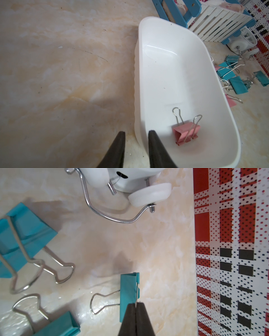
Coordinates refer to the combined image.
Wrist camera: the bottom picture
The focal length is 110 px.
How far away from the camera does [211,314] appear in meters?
0.30

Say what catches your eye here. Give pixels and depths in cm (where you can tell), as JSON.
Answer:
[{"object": "white alarm clock", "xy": [129, 169], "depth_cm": 10.5}, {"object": "teal clip", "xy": [129, 293]}]

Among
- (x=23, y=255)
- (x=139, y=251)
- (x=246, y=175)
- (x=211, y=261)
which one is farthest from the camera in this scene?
(x=211, y=261)

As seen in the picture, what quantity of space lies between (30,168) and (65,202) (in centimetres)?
3.6

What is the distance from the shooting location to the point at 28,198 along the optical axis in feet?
0.32

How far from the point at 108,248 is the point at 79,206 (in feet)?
0.17

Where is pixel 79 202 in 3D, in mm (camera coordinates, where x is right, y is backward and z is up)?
(-60, -119, 50)

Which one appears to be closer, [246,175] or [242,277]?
[246,175]

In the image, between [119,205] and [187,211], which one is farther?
[187,211]

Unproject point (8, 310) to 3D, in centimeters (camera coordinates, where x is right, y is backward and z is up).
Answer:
(-11.2, -9.9, -4.8)

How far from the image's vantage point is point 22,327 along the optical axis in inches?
4.13

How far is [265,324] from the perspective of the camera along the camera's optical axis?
0.21 metres

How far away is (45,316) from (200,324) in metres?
0.39

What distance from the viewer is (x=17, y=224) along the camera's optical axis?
0.279ft

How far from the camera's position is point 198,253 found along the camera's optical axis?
300 millimetres

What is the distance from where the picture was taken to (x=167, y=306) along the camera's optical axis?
202 millimetres

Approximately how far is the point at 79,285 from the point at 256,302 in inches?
12.47

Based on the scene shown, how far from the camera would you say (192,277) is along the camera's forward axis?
0.759ft
